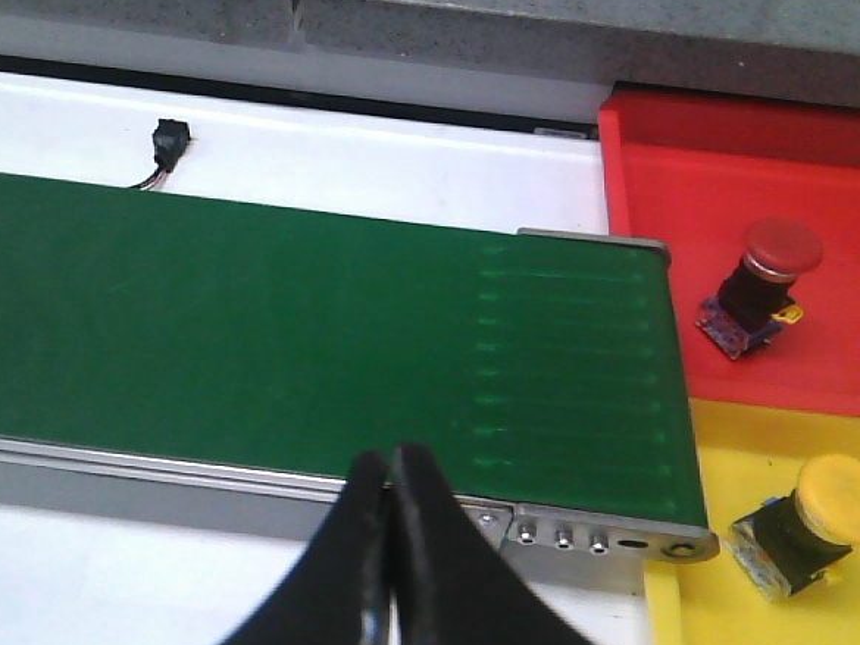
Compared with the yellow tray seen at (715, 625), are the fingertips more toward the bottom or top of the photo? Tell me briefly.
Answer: The fingertips are closer to the top edge than the yellow tray seen at (715, 625).
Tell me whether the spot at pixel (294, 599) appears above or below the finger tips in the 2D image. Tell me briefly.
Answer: In the 2D image, the spot at pixel (294, 599) is below the finger tips.
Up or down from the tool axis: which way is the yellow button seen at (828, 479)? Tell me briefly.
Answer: You'd move down.
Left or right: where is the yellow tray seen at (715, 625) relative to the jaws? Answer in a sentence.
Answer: The lateral correction needed for the yellow tray seen at (715, 625) is to the right.
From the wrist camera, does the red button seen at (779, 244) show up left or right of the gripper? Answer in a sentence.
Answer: Relative to the end effector, the red button seen at (779, 244) falls on the right.
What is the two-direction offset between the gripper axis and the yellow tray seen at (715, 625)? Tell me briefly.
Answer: Shift 14.3 cm to the right and 17.5 cm down.
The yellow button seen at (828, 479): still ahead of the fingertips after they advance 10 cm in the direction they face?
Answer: Yes.
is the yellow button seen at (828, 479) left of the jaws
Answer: No.
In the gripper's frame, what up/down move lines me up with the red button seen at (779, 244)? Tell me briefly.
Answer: It's 2.8 cm down.
